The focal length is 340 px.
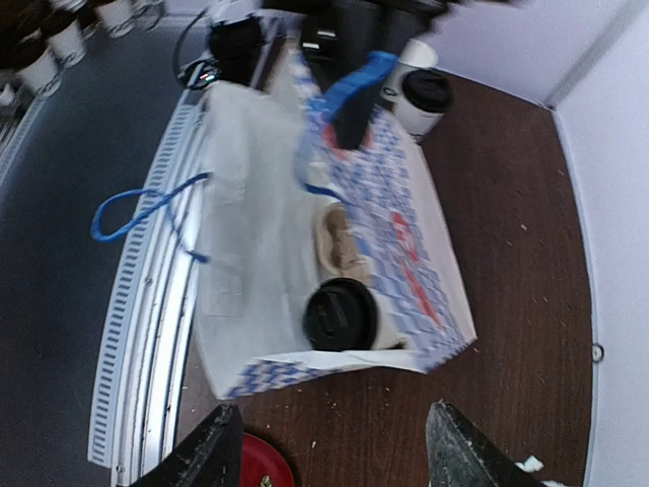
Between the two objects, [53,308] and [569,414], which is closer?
[53,308]

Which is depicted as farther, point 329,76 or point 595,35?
point 595,35

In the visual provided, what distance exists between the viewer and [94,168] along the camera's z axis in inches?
18.73

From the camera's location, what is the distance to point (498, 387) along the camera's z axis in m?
0.458

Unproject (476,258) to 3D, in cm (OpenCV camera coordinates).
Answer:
(23.9, 2.7, 52.6)

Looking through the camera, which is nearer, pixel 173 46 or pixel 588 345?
pixel 588 345

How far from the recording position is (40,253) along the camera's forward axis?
41.3cm

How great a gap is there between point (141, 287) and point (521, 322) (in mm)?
591

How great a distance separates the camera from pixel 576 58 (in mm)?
605

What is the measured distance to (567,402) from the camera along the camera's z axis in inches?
18.20

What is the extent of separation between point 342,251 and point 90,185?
0.421 m

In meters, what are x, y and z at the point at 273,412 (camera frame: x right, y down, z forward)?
(-0.073, 0.221, 0.405)

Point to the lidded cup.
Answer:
(340, 312)

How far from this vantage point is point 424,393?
17.39 inches

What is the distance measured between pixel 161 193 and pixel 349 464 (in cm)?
47.4

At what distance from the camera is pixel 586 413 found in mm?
459

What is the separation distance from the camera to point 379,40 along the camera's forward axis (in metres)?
0.150

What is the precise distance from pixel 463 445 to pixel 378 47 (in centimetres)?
16.8
